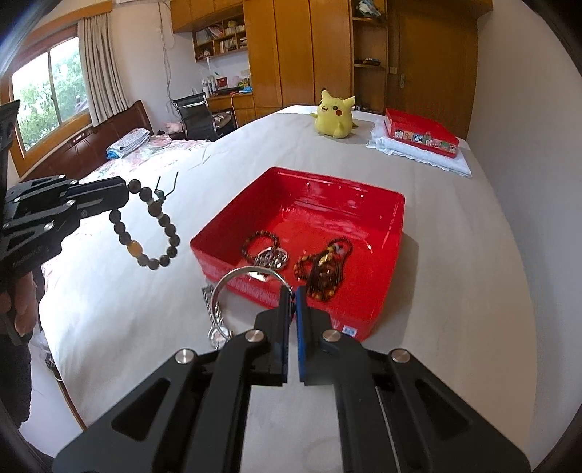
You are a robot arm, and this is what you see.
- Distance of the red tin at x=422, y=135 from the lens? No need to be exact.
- 57 cm
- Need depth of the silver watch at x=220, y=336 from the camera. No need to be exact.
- 24 cm
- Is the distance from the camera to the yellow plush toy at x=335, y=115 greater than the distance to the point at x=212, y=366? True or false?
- True
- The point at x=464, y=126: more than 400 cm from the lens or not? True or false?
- False
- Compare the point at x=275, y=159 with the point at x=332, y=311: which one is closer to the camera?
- The point at x=332, y=311
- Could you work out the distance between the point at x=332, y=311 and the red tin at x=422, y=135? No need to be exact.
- 66 cm
